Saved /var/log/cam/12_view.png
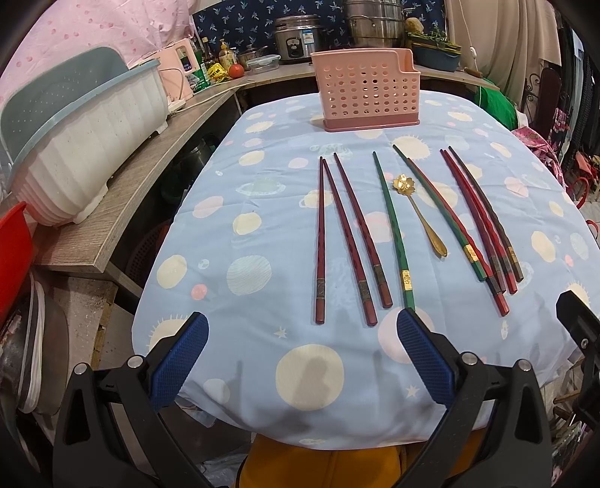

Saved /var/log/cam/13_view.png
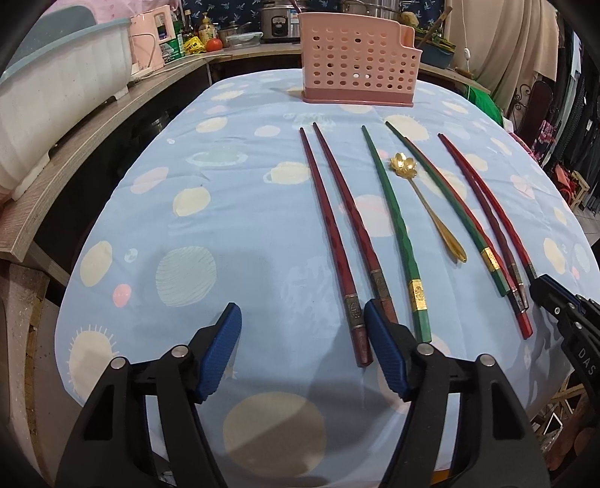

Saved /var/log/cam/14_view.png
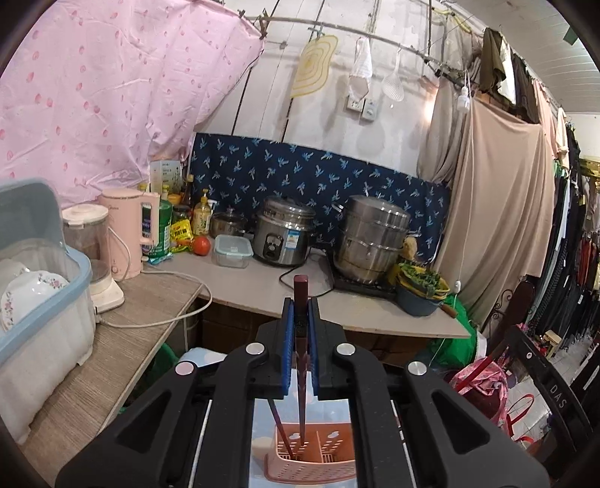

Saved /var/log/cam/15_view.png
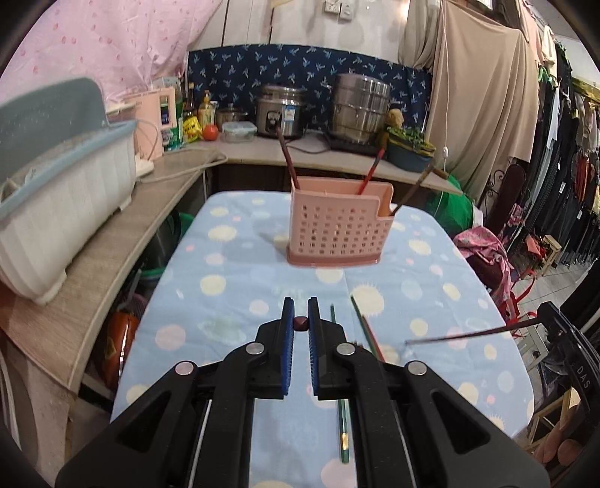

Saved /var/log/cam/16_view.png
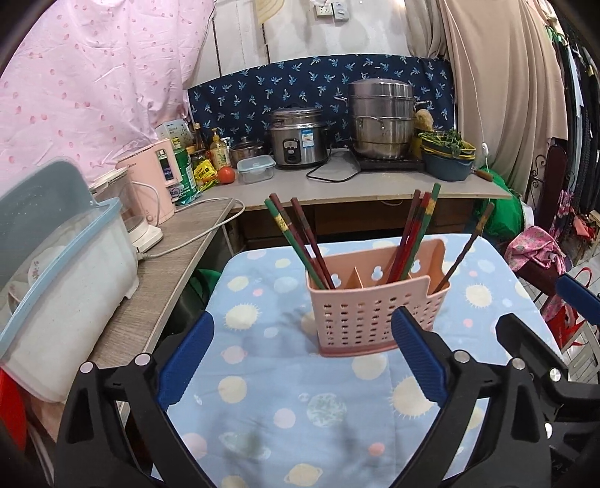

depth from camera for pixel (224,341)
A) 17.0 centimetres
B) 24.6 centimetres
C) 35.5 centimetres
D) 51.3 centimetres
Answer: C) 35.5 centimetres
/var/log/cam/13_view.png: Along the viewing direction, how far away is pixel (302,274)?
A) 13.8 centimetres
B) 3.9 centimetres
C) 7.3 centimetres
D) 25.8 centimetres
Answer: A) 13.8 centimetres
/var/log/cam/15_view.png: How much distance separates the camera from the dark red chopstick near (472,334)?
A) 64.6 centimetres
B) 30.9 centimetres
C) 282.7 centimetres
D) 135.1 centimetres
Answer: B) 30.9 centimetres
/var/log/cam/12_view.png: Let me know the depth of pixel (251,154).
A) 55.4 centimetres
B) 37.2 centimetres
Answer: B) 37.2 centimetres
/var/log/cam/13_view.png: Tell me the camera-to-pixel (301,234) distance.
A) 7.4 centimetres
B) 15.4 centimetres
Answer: B) 15.4 centimetres
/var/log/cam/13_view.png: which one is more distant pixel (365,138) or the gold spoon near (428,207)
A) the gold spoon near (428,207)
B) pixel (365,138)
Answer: B) pixel (365,138)
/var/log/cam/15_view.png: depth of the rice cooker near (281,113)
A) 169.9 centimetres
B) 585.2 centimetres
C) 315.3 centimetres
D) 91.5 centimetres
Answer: D) 91.5 centimetres
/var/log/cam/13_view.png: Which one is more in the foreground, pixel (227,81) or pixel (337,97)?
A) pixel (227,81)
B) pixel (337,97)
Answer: B) pixel (337,97)
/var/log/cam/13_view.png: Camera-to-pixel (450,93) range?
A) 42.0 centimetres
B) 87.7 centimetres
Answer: A) 42.0 centimetres
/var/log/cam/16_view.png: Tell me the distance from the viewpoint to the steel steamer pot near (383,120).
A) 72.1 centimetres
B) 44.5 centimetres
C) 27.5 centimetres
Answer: A) 72.1 centimetres
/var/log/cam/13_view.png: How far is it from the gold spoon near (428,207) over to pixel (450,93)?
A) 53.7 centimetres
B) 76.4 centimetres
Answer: A) 53.7 centimetres
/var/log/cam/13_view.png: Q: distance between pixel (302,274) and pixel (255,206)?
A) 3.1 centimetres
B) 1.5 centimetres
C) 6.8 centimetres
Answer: C) 6.8 centimetres
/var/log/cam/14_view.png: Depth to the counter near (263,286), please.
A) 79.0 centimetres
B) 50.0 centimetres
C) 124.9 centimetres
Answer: A) 79.0 centimetres
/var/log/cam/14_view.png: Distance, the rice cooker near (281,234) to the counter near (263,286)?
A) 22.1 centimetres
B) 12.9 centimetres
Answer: A) 22.1 centimetres
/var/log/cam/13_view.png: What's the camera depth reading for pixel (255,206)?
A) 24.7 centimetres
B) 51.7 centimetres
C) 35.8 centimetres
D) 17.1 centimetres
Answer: D) 17.1 centimetres
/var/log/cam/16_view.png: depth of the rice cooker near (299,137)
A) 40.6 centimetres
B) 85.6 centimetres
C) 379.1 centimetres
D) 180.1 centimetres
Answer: B) 85.6 centimetres
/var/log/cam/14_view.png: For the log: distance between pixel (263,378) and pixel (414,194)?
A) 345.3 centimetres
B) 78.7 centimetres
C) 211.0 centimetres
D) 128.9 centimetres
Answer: D) 128.9 centimetres
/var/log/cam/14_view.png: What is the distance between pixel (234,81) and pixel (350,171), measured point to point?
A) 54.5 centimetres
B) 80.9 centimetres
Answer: B) 80.9 centimetres
